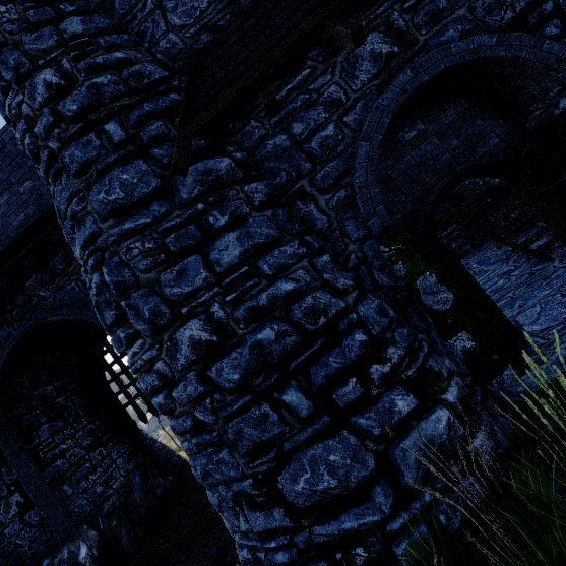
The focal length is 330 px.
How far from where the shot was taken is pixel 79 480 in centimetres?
1030

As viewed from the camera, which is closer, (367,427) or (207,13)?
(367,427)

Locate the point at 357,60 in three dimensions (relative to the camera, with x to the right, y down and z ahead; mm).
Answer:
(1036, -3133, 4425)

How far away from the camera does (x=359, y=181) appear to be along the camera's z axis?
175 inches

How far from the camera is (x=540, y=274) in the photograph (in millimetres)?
7075

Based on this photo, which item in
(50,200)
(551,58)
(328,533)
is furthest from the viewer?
(50,200)

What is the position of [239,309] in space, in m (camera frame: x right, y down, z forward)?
(-0.51, 0.29, 3.78)

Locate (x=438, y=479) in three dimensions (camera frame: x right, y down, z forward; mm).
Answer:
(1659, 2086, 3646)

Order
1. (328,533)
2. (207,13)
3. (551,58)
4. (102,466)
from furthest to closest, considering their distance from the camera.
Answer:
(102,466) > (207,13) > (551,58) > (328,533)

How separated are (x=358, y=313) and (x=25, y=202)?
8.98m

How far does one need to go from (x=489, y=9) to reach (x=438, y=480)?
586cm

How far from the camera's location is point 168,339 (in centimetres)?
386

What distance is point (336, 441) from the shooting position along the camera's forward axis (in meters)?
3.63

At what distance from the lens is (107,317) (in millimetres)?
4240

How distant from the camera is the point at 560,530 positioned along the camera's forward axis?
2.74 m

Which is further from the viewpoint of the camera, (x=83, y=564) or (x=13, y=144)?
(x=83, y=564)

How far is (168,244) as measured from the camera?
3.93 meters

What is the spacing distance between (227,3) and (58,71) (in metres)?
2.62

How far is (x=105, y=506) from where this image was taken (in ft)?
33.7

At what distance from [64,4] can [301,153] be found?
14.0 ft

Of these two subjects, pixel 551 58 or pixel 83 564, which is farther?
pixel 83 564

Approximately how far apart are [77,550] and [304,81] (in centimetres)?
1238

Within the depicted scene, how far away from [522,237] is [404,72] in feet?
25.7
